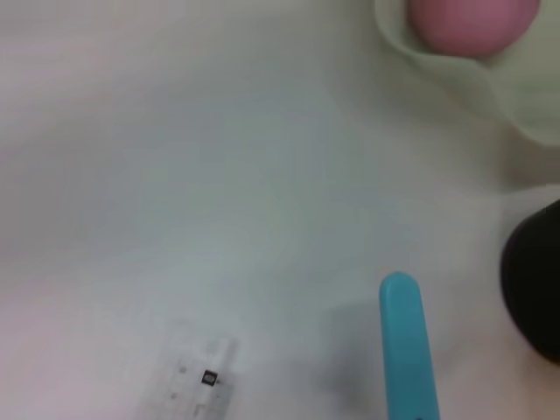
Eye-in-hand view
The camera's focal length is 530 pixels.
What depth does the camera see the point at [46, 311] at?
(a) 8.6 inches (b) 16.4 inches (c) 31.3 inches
(a) 8.6 inches
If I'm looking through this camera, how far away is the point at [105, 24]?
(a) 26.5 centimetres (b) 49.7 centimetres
(a) 26.5 centimetres
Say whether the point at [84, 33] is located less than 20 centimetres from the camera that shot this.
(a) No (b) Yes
(a) No
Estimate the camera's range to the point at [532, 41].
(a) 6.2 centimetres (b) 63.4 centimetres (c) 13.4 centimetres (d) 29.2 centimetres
(d) 29.2 centimetres
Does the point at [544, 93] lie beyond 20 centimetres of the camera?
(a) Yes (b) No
(a) Yes
